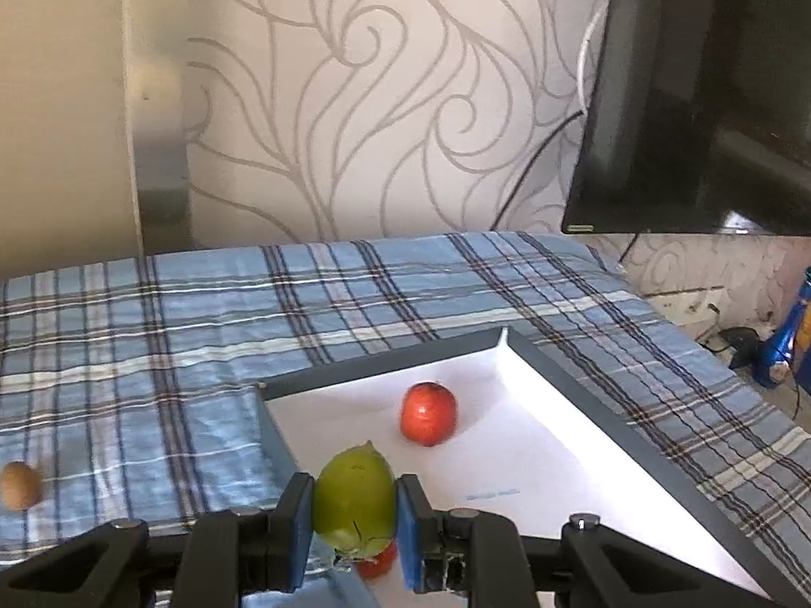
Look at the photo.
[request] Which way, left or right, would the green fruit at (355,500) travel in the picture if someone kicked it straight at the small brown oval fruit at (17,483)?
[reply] left
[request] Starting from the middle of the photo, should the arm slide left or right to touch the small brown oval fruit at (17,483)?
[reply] left
